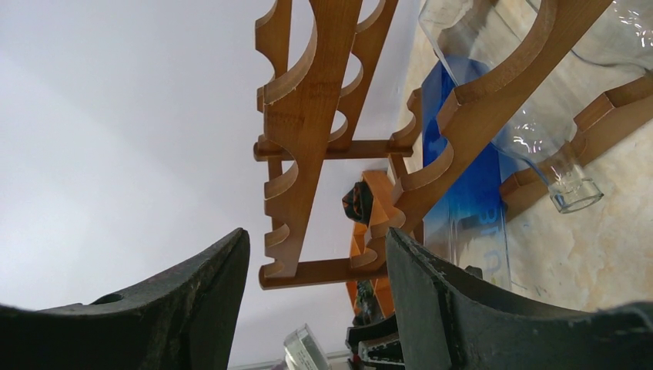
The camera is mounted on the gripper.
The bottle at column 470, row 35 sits 12.6 inches from the gripper's fingertips.
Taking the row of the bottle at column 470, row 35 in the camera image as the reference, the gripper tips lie below it.
